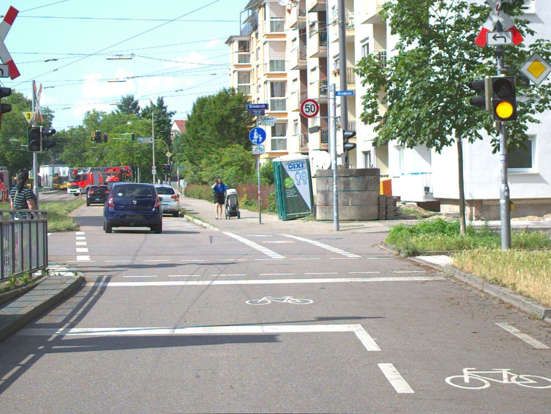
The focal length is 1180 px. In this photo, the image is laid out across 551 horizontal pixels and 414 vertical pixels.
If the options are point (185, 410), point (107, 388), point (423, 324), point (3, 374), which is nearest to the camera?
point (185, 410)

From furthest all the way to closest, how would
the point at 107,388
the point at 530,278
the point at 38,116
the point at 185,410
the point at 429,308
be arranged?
the point at 38,116 > the point at 530,278 > the point at 429,308 > the point at 107,388 > the point at 185,410

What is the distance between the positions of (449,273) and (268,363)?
8.52m

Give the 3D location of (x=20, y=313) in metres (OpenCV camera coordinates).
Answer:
(-2.68, 1.11, 12.36)

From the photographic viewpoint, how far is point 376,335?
11259 mm

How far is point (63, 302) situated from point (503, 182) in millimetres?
29245

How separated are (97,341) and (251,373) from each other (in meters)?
2.32

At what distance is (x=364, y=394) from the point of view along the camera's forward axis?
832 cm

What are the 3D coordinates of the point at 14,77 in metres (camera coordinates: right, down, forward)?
(-4.38, -2.15, 19.68)

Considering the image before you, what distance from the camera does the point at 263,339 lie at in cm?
1095

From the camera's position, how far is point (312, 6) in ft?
259

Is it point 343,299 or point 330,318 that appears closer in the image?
point 330,318

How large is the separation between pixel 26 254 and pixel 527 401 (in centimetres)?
863

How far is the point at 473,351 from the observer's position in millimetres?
10348

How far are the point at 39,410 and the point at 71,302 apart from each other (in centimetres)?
682

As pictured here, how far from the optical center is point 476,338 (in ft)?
36.4

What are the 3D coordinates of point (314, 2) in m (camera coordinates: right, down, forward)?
(2.64, -13.56, 79.07)

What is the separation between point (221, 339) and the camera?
11.0 m

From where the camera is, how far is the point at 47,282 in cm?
1564

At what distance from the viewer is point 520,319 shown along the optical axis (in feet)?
40.9

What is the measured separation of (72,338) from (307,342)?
225 cm

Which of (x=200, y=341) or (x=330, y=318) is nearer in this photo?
(x=200, y=341)

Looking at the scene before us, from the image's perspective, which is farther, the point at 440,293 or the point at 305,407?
the point at 440,293
